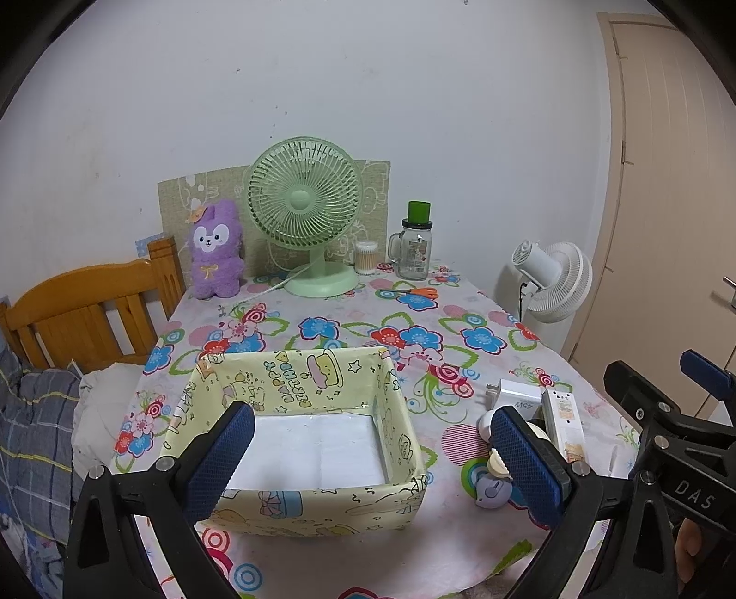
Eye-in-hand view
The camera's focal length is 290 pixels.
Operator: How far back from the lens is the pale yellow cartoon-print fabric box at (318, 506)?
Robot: 14.2 cm
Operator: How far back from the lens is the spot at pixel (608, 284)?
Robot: 95.5 cm
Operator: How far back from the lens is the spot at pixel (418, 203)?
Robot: 62.5 cm
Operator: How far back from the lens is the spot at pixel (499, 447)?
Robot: 9.1 cm
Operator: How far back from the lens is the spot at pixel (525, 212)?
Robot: 86.1 cm
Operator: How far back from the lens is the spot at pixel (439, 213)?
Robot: 78.5 cm
